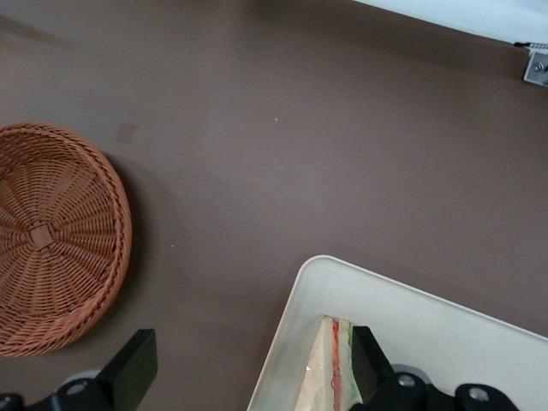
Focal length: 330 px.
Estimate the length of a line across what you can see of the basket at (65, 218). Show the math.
Actual size: about 26.6 cm
Edge pixels: (65, 129), (65, 344)
Apparent size = 344 - 129 = 215 px
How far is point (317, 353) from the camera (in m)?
0.397
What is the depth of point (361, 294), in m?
0.420
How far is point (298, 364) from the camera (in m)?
0.422
